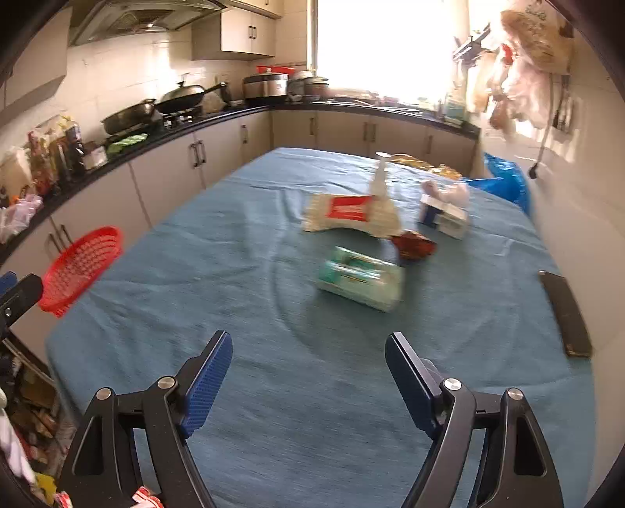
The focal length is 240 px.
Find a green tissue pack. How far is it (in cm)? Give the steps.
Position in the image: (361, 279)
Edges: (323, 265), (402, 292)
Size in the image = sqrt((402 - 323)^2 + (292 - 265)^2) = 83 px
Actual size: about 8.0 cm
Depth = focal length * actual size / size in the image = 240 * 8.0 / 83 = 23.1 cm
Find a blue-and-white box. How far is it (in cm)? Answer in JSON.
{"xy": [443, 217], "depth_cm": 31.0}
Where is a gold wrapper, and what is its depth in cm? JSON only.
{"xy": [422, 164], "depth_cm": 85.8}
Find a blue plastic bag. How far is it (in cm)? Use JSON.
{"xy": [504, 180], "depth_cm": 59.4}
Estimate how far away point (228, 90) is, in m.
1.42
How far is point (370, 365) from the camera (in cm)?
17.9
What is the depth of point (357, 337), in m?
0.20
